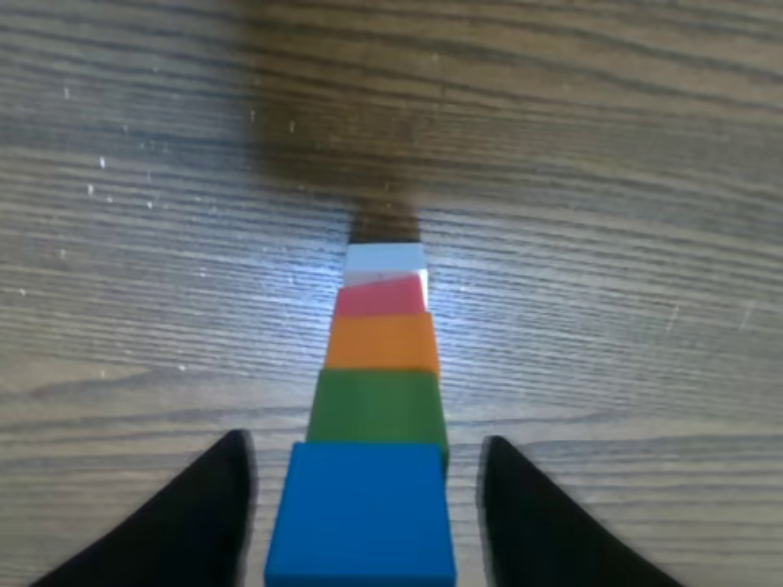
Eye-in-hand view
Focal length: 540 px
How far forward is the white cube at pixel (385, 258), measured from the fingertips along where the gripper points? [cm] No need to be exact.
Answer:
Roughly 9 centimetres ahead of the tips.
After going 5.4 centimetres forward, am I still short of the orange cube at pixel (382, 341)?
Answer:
no
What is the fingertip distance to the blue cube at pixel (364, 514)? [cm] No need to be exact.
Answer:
About 2 centimetres from the blue cube at pixel (364, 514).
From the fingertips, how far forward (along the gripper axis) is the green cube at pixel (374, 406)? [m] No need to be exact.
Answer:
Around 0.01 metres forward.
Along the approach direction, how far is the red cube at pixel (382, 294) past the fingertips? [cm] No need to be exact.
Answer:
6 centimetres ahead.
